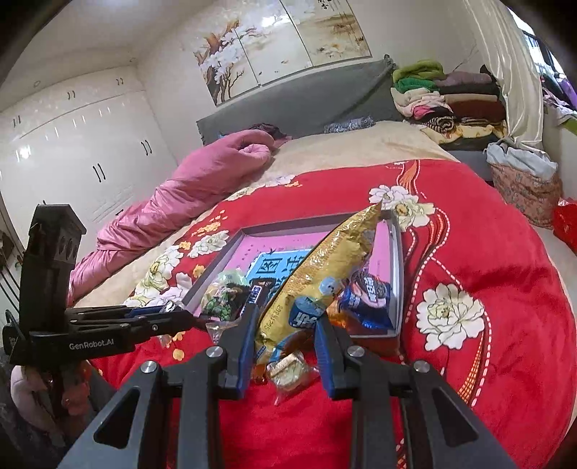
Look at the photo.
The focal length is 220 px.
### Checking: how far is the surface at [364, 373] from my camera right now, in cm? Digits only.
6.6

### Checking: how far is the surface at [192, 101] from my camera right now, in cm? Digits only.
209.5

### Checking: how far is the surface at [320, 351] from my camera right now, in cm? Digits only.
9.1

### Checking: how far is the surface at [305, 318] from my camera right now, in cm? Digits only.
10.4

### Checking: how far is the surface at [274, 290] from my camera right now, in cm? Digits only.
30.7

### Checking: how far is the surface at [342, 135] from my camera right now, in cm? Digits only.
134.1

